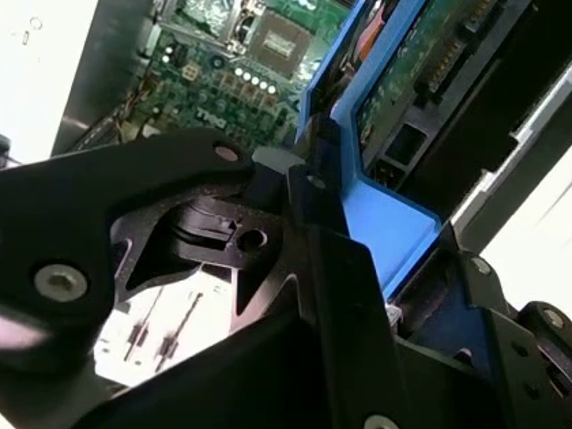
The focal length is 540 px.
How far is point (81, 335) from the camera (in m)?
0.066
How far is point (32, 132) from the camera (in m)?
0.316
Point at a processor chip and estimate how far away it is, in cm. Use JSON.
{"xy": [279, 44], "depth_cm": 42.3}
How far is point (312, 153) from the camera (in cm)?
13.9
